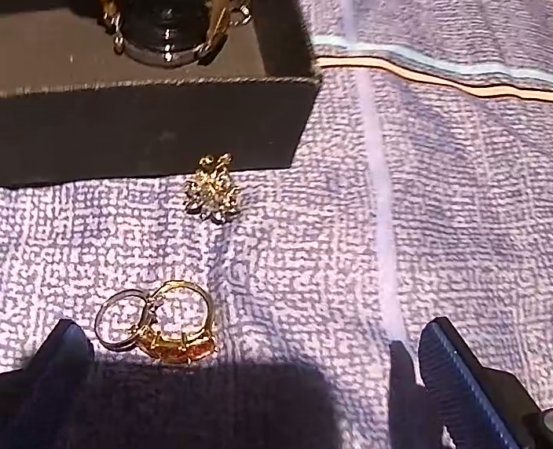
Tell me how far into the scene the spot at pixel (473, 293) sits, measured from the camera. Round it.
approximately 15 centimetres
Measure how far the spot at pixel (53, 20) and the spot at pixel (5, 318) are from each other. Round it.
approximately 13 centimetres
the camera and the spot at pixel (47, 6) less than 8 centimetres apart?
nope
